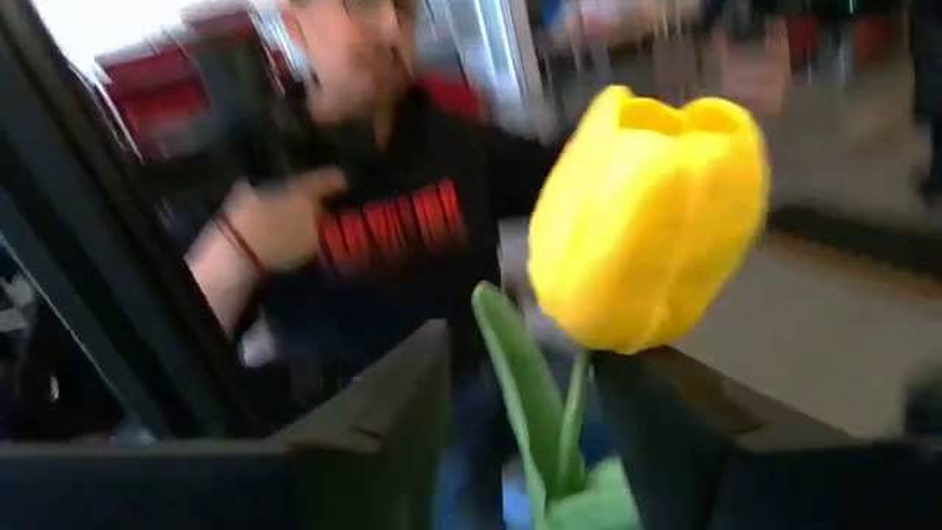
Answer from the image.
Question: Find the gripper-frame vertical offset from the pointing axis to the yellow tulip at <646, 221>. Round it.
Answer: A correction of 4 cm up.

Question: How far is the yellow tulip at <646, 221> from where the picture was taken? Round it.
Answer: Looks like 7 cm.

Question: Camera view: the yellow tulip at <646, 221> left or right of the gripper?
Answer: Pretty sure it's right.

